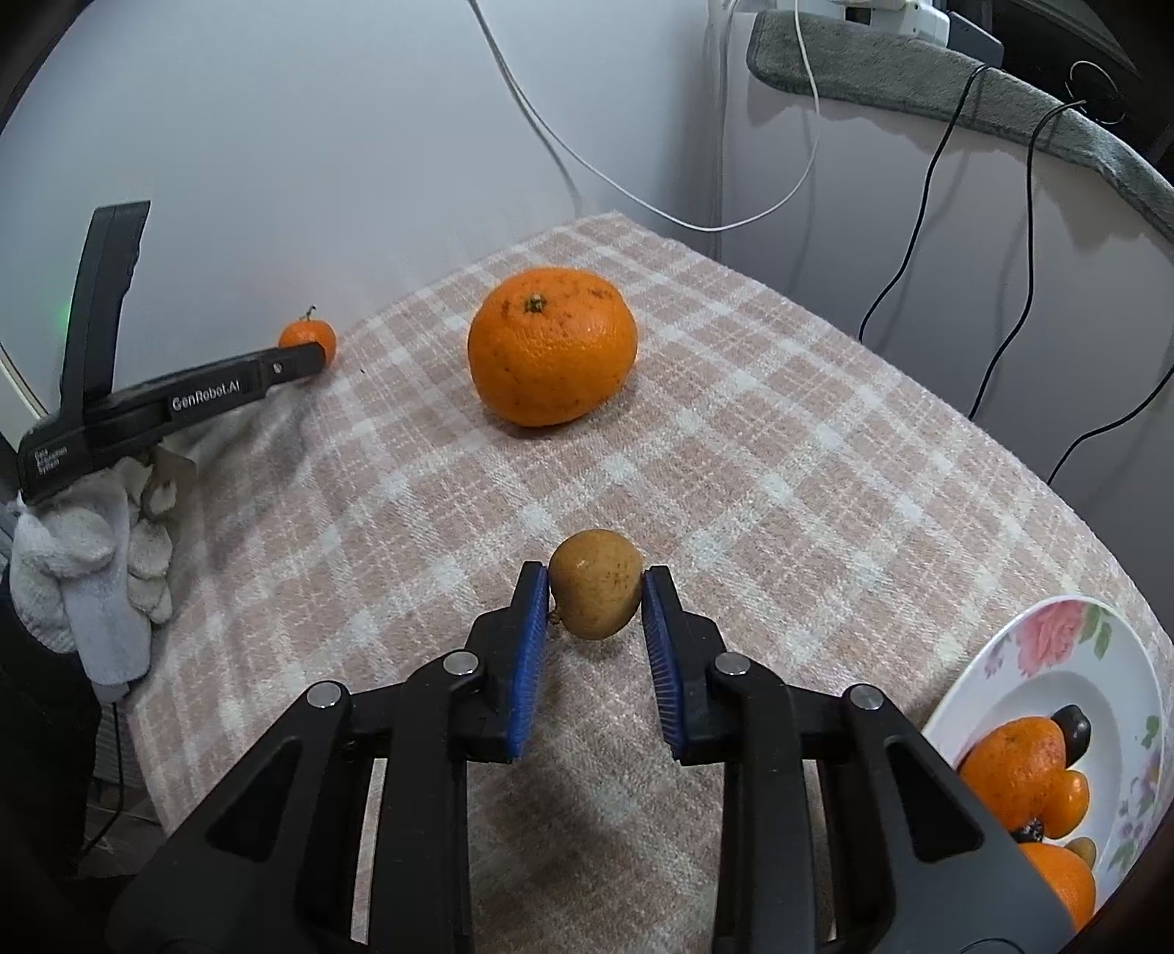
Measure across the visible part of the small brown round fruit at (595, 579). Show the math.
True size ≈ 3.1 cm
Opposite edges: (588, 640), (601, 529)
Size in pixels = sqrt((601 - 588)^2 + (640 - 529)^2) = 112 px
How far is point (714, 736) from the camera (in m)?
0.06
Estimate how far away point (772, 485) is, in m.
0.17
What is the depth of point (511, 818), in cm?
10.2
